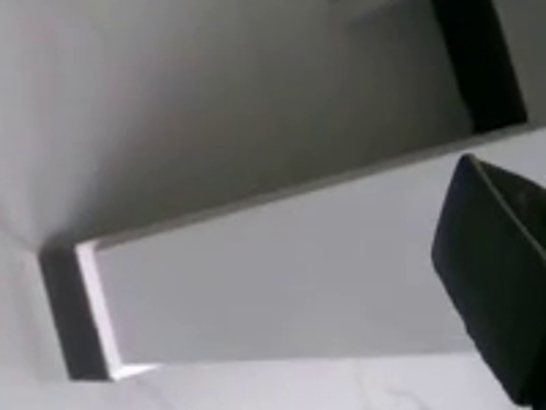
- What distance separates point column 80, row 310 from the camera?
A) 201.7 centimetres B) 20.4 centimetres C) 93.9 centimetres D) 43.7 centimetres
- C
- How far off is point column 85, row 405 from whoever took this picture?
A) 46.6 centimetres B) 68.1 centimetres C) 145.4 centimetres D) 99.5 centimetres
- D
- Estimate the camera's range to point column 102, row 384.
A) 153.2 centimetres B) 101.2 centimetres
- B
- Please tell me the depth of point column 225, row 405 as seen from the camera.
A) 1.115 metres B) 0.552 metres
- A
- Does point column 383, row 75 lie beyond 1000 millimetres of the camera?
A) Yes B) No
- A
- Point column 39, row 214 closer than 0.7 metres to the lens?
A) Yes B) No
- B
